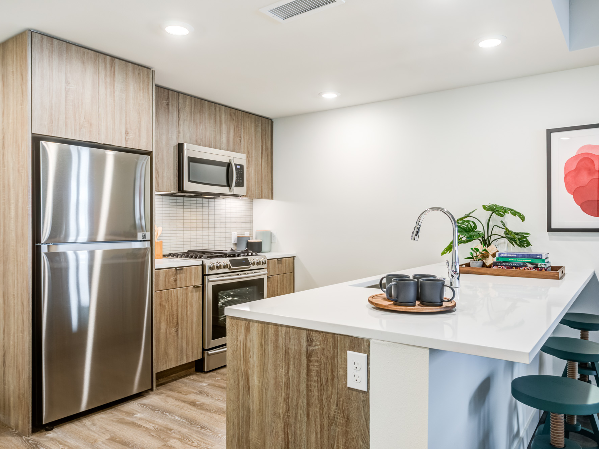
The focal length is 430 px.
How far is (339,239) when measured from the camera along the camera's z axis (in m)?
4.21

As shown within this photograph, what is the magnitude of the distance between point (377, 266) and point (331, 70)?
179 cm

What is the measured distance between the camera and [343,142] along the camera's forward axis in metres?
4.16

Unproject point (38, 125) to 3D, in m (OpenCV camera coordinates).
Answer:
(-1.48, -0.56, 2.49)

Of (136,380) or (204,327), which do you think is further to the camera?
(204,327)

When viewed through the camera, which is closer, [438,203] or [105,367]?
[105,367]

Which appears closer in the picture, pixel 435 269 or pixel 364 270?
pixel 435 269

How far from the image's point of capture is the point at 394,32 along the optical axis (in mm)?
2496

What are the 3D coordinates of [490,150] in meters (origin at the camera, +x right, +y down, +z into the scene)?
(1.51, -0.59, 3.38)

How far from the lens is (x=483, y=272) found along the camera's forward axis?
2670 mm

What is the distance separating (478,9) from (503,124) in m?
1.33

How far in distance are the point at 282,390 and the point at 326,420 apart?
186mm

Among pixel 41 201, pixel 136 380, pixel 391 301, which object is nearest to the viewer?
pixel 391 301

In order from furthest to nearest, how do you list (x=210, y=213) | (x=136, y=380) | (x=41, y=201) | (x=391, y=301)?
1. (x=210, y=213)
2. (x=136, y=380)
3. (x=41, y=201)
4. (x=391, y=301)

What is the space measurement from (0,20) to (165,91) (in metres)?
1.30

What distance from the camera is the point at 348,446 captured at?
52.6 inches

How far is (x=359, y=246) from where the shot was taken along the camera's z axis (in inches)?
160

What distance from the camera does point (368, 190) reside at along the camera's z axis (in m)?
4.01

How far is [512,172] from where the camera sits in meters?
3.29

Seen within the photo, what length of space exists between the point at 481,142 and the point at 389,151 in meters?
0.79

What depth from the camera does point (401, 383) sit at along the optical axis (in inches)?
47.6

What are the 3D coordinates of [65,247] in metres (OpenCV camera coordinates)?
(-1.37, 0.13, 2.58)

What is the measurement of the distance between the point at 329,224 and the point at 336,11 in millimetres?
2314
